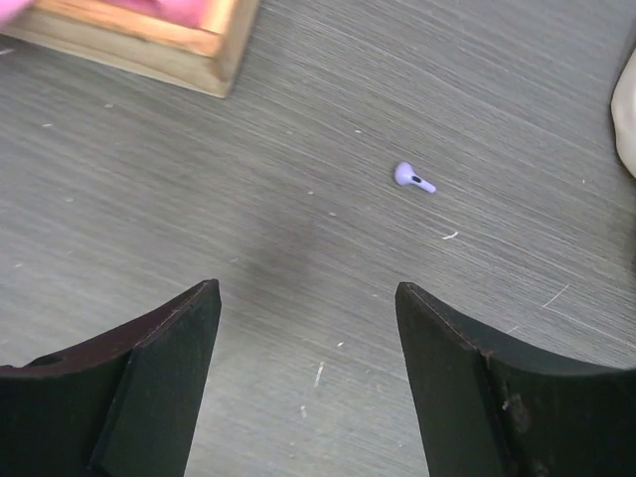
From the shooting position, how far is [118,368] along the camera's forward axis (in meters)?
0.075

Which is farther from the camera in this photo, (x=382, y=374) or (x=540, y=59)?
(x=540, y=59)

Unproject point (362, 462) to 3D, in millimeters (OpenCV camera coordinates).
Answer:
(34, 150, 266)

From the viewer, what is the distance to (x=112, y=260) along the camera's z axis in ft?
0.853

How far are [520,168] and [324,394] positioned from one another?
22.2 centimetres

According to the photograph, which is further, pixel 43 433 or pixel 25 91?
pixel 25 91

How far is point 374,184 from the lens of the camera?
0.283 m

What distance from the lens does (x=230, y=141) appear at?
27.5 centimetres

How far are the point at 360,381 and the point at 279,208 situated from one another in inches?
5.22

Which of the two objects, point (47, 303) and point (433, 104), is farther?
point (433, 104)

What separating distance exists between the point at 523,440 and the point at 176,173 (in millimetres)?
256

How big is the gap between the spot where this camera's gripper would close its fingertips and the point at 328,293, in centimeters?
12.6

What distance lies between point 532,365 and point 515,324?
24.6 cm

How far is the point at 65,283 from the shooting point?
0.838 ft

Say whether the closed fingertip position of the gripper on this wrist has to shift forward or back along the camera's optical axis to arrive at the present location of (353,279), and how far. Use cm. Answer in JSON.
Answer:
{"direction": "forward", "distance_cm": 12.6}

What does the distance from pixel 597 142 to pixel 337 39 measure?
0.220m

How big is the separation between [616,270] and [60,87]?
42.9cm

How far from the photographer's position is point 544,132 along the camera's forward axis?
0.989 ft

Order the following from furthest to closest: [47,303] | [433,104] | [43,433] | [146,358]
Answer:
1. [433,104]
2. [47,303]
3. [146,358]
4. [43,433]

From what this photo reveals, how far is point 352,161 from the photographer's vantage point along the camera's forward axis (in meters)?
0.283

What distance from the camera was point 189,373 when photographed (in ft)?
0.376

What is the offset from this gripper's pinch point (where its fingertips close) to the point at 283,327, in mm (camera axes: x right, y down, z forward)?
(-18, 40, 119)

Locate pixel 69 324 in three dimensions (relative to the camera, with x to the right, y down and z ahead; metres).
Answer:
(-0.160, 0.053, 0.254)

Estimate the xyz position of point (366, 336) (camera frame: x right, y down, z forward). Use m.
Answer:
(0.037, 0.065, 0.273)

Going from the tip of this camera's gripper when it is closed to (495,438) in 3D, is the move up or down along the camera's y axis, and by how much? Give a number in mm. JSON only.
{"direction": "down", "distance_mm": 17}

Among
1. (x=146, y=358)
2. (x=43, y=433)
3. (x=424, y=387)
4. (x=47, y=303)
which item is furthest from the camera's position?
(x=47, y=303)

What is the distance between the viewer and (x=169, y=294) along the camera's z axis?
0.262 m
